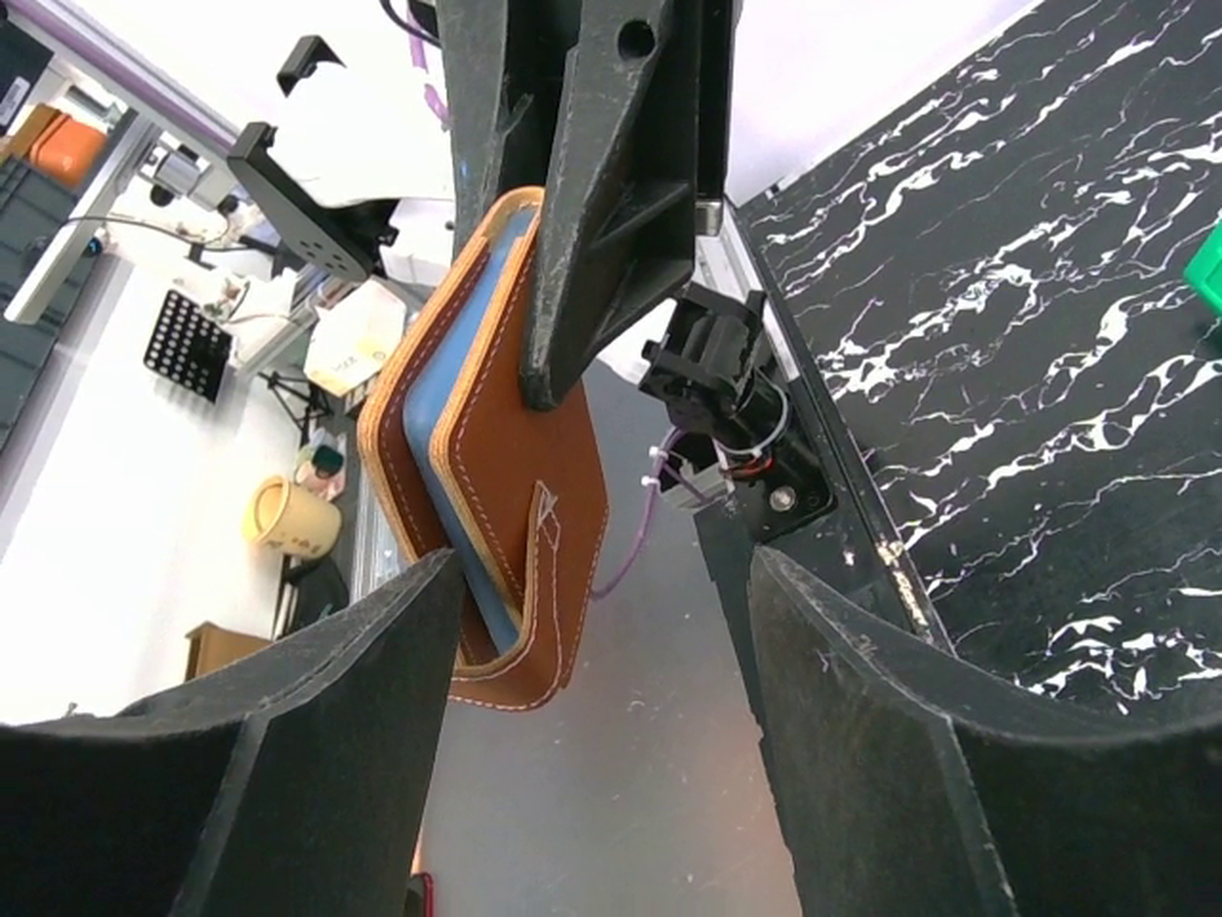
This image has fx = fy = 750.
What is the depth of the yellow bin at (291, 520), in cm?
262.1
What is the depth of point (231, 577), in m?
2.46
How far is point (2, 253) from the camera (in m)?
2.26
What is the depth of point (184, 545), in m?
2.36
